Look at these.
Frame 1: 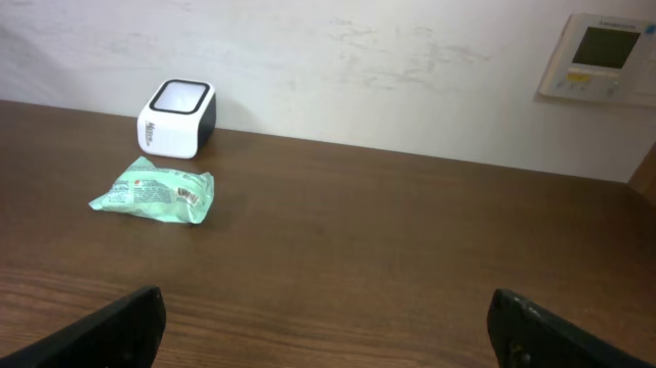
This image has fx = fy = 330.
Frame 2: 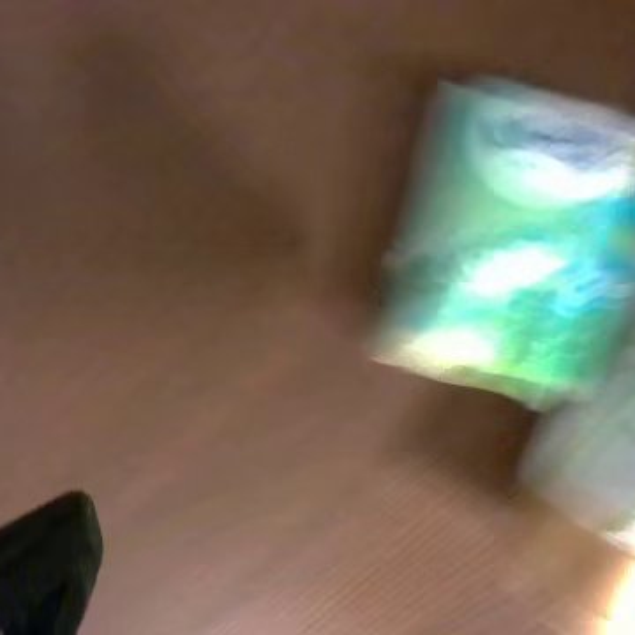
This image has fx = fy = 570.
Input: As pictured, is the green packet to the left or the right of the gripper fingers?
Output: Right.
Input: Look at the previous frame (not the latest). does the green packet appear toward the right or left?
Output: Left.
